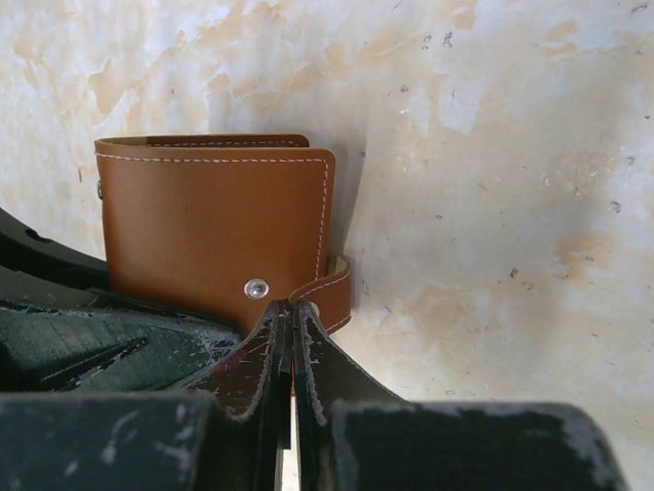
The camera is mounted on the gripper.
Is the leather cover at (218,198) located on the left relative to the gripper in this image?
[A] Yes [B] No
[A]
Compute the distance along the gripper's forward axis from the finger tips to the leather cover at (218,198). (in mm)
26 millimetres.
